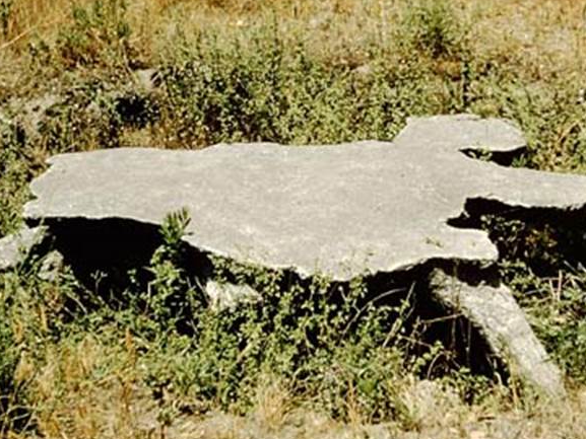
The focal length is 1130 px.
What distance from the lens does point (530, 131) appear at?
6.07 metres

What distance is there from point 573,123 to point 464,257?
6.07 feet

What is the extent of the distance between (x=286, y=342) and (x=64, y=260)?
122 centimetres

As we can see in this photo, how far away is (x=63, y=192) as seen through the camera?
521 cm

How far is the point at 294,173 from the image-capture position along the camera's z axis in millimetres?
5330

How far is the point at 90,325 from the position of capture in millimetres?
4841

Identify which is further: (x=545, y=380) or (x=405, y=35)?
(x=405, y=35)

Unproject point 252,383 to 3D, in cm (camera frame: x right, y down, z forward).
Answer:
(-16, 65, 451)

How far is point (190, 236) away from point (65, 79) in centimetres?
278

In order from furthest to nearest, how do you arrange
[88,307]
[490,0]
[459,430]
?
[490,0]
[88,307]
[459,430]

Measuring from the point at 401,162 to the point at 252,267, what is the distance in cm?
113

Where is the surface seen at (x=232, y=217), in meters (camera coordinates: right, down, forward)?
(-0.26, -0.01, 4.89)

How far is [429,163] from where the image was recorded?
17.5 feet

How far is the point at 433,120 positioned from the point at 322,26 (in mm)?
1744

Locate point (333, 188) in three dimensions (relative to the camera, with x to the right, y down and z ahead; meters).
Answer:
(0.19, -0.14, 5.14)

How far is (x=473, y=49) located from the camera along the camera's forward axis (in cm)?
701

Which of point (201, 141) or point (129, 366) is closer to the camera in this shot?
point (129, 366)

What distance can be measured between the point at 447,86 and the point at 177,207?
2305mm

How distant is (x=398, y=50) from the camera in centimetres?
695

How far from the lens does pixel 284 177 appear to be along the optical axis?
5.29 m

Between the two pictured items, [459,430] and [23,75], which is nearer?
[459,430]

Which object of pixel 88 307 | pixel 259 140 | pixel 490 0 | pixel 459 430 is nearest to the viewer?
pixel 459 430

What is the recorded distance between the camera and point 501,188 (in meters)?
5.09
